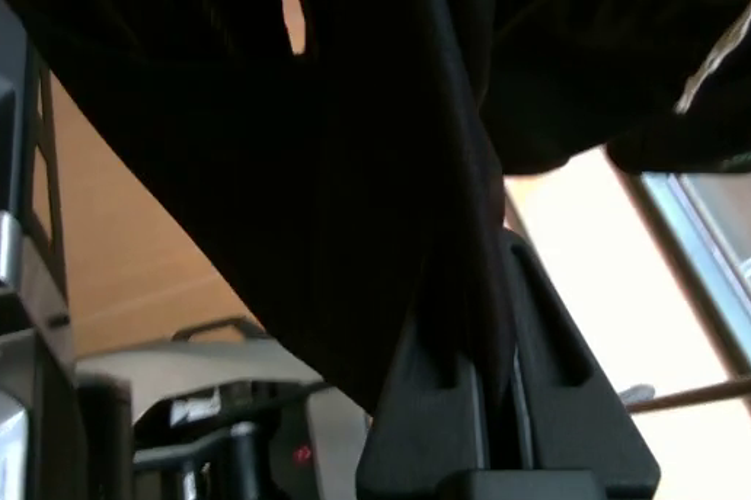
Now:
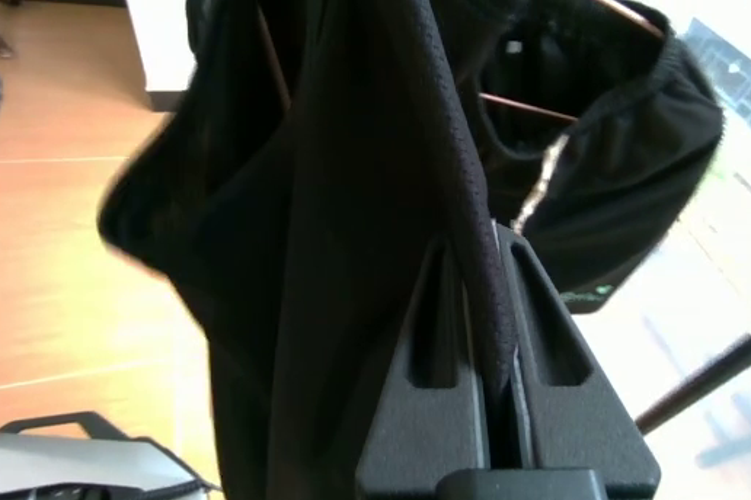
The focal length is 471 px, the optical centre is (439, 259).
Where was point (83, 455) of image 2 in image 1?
[245, 354]
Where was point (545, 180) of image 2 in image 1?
[750, 16]
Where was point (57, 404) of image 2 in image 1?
[209, 304]
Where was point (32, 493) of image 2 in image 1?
[216, 388]
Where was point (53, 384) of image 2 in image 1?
[199, 287]
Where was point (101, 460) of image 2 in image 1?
[260, 357]
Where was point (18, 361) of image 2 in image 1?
[165, 269]
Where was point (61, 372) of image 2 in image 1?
[203, 275]
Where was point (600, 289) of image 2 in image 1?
out of view
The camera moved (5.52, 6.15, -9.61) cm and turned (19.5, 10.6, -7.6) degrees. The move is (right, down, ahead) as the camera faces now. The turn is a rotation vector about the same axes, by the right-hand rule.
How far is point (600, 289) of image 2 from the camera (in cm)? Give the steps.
In image 1: out of view, so can't triangulate
Estimated depth: about 66.9 cm
